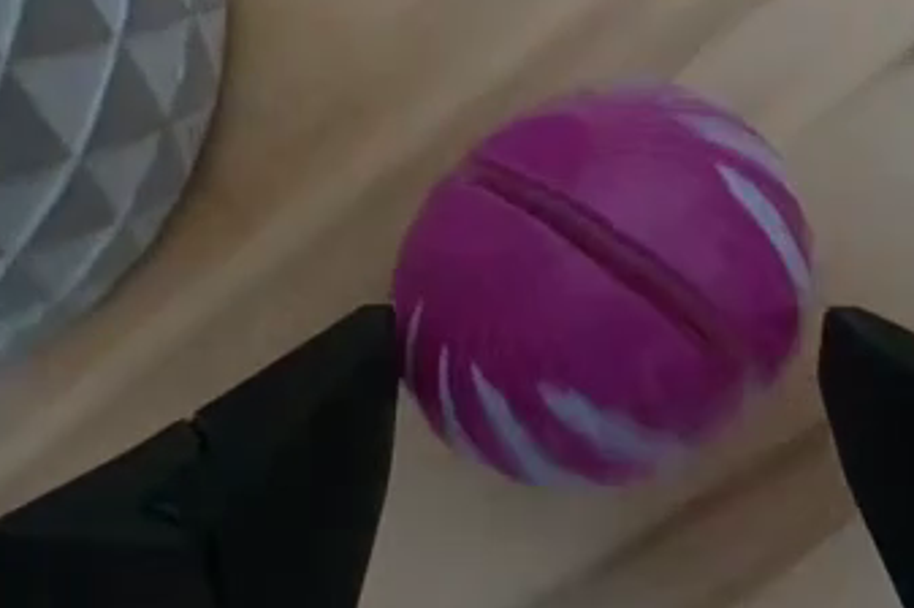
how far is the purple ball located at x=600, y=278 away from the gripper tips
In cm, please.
1.7 centimeters.

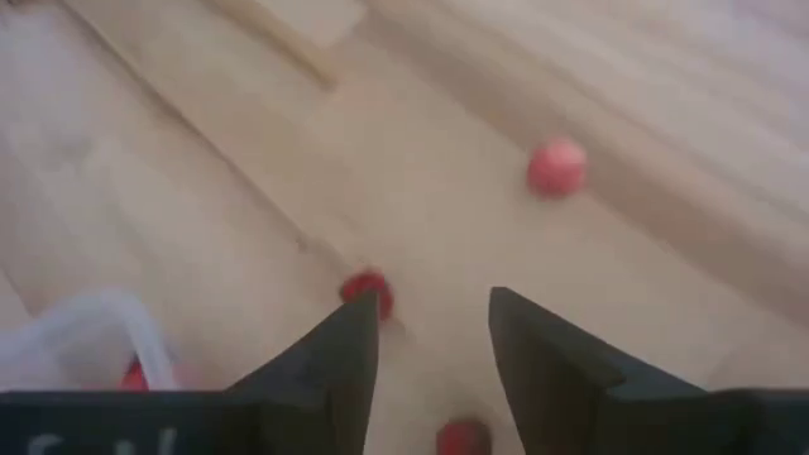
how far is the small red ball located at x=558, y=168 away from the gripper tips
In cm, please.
12.0 centimeters.

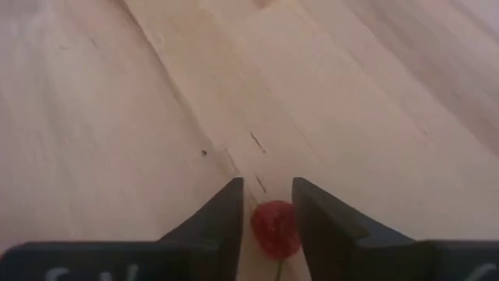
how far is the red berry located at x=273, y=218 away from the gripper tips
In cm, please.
1.4 centimeters.

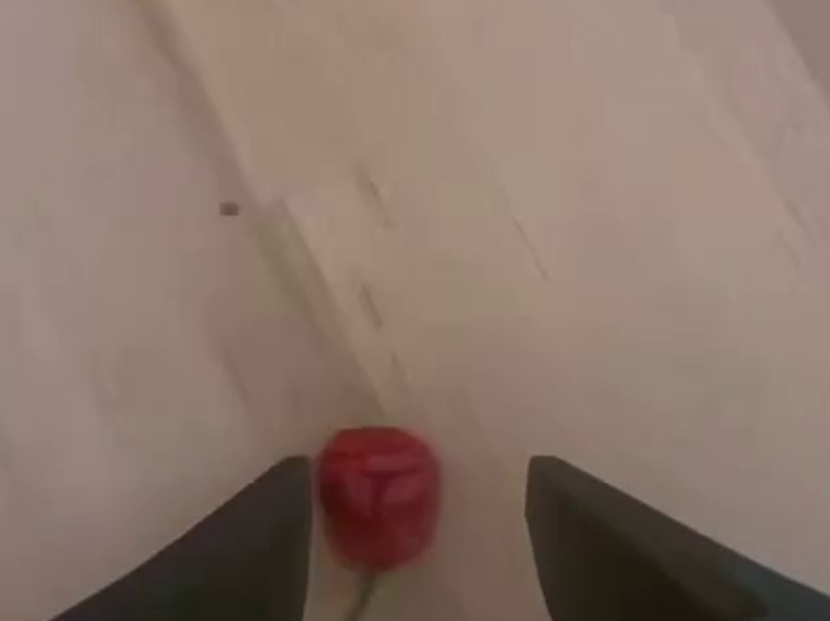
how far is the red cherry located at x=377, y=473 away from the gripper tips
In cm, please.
0.9 centimeters.

